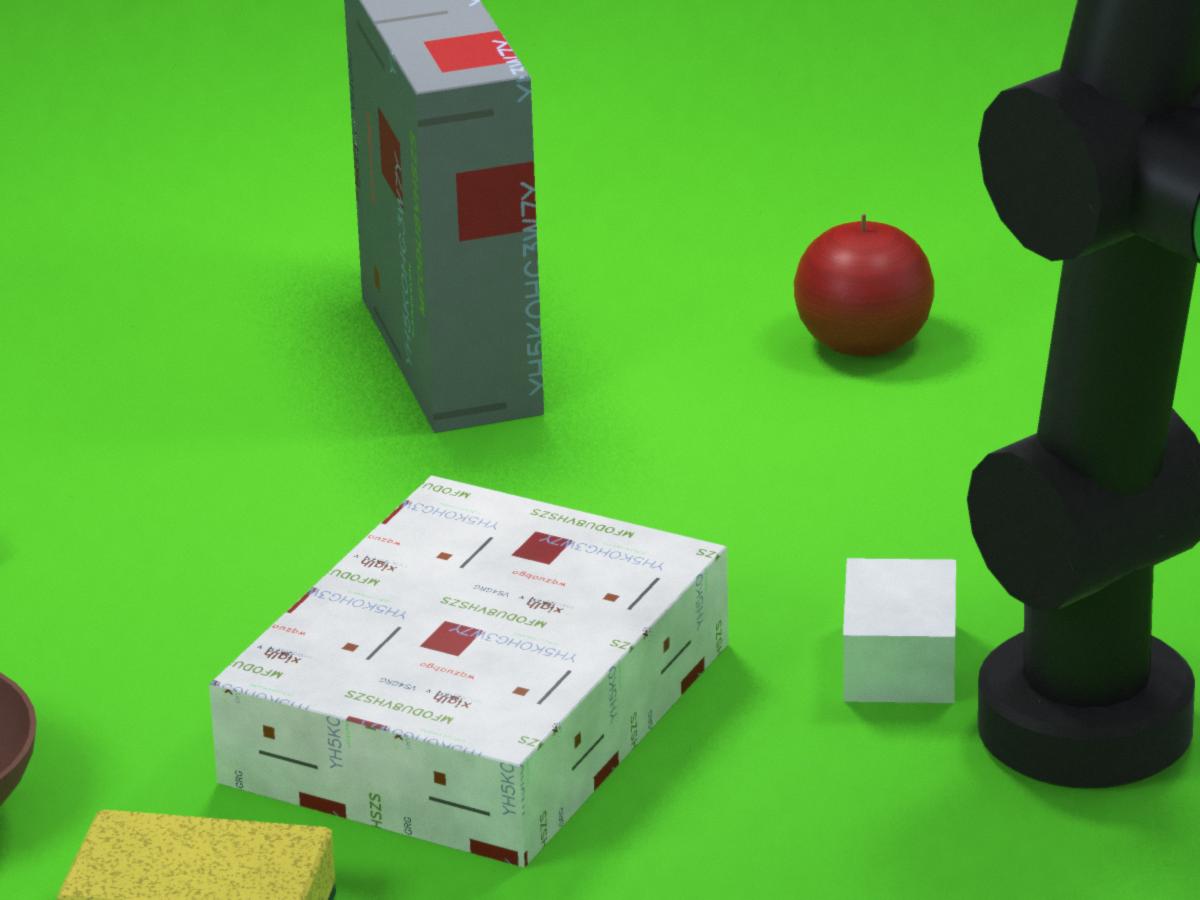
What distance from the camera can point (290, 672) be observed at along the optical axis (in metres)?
2.355

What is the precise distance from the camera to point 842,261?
106.15 inches

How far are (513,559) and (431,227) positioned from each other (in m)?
0.249

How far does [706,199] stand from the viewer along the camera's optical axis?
9.554 feet

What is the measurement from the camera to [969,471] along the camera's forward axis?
262.2 cm

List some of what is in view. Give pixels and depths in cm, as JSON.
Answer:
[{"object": "block", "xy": [899, 631], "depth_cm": 240.9}]

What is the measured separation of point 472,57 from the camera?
8.553ft

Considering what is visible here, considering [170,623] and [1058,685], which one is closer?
[1058,685]

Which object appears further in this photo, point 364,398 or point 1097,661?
point 364,398

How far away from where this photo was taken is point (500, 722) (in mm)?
2311

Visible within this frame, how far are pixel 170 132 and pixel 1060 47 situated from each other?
1.861 ft

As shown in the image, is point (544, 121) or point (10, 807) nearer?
point (10, 807)

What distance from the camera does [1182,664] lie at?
7.818 feet

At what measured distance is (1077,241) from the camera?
6.992 ft

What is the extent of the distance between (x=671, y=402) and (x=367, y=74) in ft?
0.815

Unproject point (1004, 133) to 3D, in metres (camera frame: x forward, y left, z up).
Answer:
(2.148, -0.179, 0.140)

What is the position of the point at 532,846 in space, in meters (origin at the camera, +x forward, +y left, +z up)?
(2.311, 0.032, -0.189)

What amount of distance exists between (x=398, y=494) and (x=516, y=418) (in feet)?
0.329
